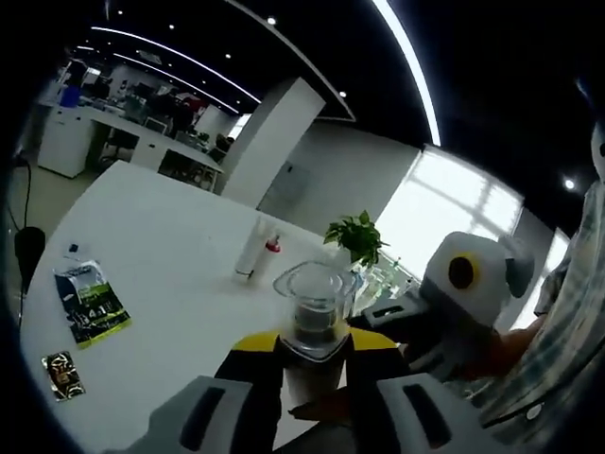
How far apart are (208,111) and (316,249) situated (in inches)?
233.46

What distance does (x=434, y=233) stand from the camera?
2.20 m

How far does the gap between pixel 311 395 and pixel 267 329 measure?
12.75 inches

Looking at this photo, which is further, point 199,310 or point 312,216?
point 312,216

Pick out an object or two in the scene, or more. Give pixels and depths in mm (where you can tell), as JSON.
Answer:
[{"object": "red cap", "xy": [273, 247], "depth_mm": 491}, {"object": "small dark packet", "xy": [61, 374]}, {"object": "green leaflet", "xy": [92, 300]}, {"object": "potted plant", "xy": [357, 238], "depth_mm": 1177}, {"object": "white table", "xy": [161, 274], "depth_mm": 324}, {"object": "clear-capped bottle", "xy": [313, 322]}]

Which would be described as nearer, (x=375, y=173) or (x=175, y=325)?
(x=175, y=325)

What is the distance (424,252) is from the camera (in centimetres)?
222.3

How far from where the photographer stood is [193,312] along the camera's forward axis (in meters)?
0.31

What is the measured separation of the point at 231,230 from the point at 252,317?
18.11 inches

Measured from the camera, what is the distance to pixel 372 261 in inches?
47.88

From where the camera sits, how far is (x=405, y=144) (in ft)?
8.55

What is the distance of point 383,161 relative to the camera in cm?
276.0

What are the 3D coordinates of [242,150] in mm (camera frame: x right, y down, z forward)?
(-974, -1248, 2503)

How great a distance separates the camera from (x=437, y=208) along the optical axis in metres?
2.23

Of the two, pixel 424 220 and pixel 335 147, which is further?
pixel 335 147

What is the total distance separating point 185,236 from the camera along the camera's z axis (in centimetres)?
50.8

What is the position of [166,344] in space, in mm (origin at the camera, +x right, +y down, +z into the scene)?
(-218, 159, 211)

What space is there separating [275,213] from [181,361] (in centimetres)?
358.8
